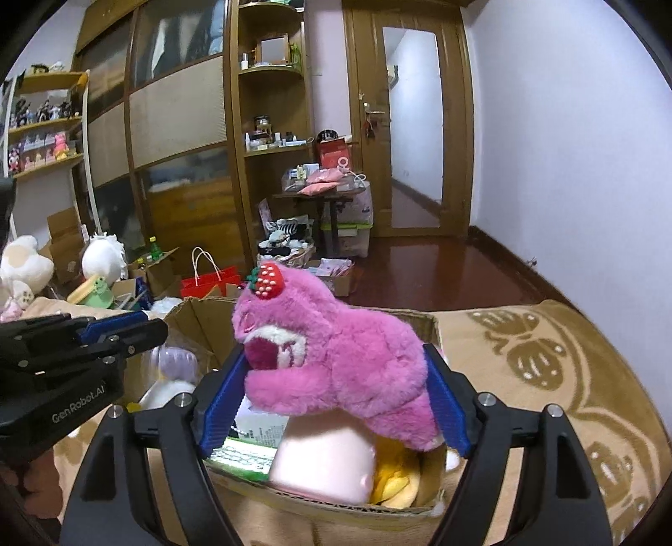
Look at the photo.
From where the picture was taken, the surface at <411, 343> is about ten centimetres away.
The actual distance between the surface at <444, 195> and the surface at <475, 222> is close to thirty-six centimetres.
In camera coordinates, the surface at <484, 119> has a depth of one hundred thirty-nine centimetres.
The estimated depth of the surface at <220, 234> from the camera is one hundred thirty-two centimetres.
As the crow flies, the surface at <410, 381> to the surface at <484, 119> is two hundred five centimetres.
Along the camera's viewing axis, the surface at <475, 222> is one hundred eighty-two centimetres out.
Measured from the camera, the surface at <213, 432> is six centimetres away.
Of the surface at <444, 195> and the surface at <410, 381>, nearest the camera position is the surface at <410, 381>.
